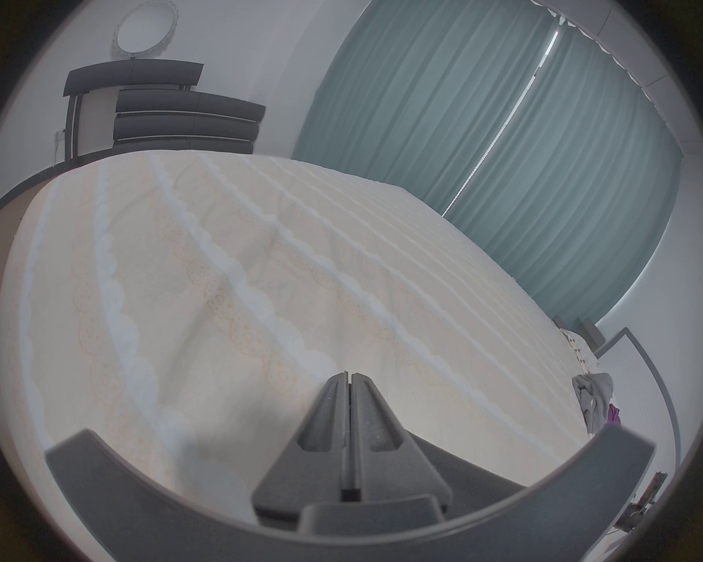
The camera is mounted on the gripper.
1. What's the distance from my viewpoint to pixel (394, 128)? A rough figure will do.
1.2 metres
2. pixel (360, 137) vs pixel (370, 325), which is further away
pixel (360, 137)
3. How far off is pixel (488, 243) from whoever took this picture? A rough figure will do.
1.2 metres
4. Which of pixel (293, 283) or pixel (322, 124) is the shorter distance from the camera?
pixel (293, 283)
